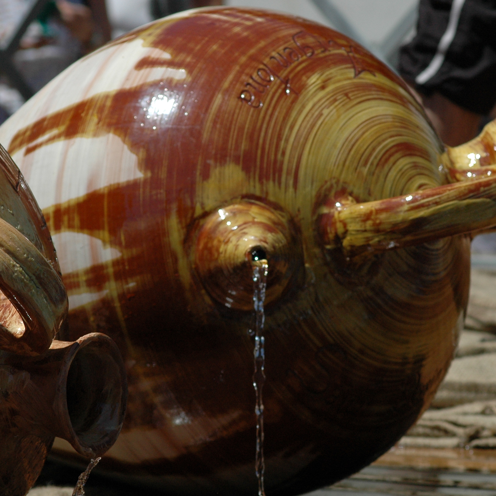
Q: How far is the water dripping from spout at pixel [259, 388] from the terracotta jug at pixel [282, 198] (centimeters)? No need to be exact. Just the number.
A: 12
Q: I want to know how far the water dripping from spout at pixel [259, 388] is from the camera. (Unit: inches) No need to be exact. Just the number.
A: 39
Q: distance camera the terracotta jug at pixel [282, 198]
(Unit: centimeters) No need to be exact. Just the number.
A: 100
